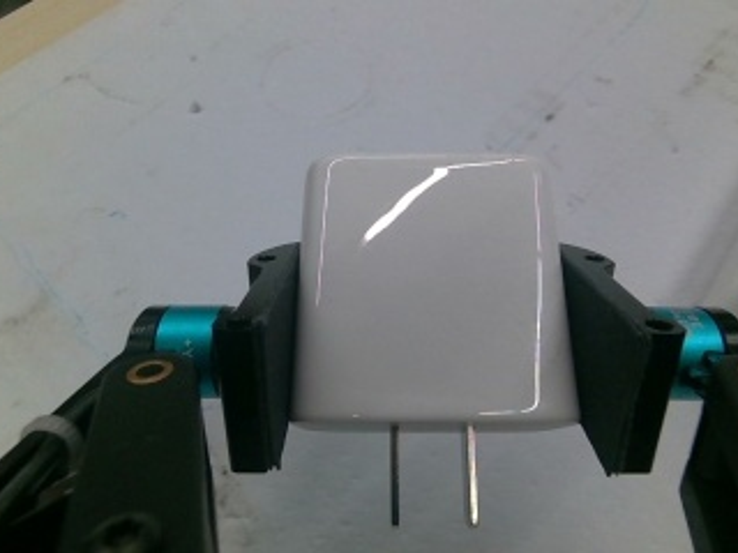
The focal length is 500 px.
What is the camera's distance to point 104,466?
5.4cm

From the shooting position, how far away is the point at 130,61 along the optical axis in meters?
0.240

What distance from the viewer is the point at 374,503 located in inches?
5.69

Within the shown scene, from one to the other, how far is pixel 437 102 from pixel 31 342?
18.0 cm

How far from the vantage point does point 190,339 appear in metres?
0.083

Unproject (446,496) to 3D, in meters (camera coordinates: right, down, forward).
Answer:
(0.022, 0.064, 0.144)

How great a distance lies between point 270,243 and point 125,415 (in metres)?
0.129

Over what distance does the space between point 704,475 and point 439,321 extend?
45 millimetres

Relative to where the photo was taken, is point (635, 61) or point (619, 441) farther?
point (635, 61)

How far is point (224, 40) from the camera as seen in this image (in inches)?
9.50

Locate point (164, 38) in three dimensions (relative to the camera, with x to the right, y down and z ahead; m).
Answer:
(-0.100, -0.117, 0.246)

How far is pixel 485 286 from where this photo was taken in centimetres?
9.1

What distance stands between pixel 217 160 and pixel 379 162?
0.422ft

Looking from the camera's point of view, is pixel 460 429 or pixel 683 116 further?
pixel 683 116

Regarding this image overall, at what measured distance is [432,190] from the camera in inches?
3.83

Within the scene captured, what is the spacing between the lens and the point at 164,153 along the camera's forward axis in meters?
0.212

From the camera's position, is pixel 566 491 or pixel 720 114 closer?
pixel 566 491

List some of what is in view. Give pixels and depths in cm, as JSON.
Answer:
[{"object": "glossy white plug adapter", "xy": [423, 286], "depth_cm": 9.1}]
